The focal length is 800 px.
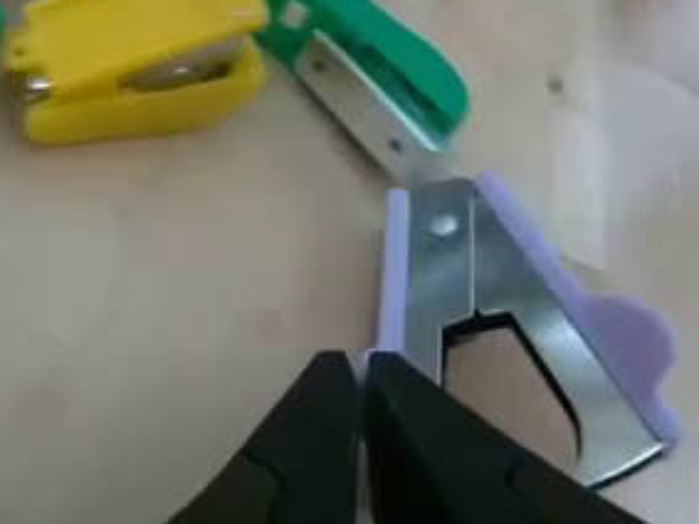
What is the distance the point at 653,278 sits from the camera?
17.0 cm

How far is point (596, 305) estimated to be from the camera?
12.6cm

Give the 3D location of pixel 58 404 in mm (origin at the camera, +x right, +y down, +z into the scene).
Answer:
(-38, 18, 101)

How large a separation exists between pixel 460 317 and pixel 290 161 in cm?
4.0

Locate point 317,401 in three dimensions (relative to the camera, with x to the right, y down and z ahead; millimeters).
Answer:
(-4, 15, 88)

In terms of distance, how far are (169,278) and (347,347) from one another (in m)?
0.030

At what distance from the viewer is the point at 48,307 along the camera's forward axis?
0.350 ft

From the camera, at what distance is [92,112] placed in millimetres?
115

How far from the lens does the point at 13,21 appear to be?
12.5 centimetres

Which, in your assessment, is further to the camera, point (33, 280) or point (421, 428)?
point (33, 280)

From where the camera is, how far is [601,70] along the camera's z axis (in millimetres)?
201

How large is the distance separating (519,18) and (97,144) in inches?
4.55

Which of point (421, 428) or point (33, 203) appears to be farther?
point (33, 203)

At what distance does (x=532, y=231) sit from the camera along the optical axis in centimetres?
13.1

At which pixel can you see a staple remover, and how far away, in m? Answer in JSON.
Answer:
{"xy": [522, 320], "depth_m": 0.123}

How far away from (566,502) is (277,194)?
8.0cm

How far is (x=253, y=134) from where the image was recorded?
0.139 m

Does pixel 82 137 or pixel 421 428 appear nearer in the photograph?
pixel 421 428
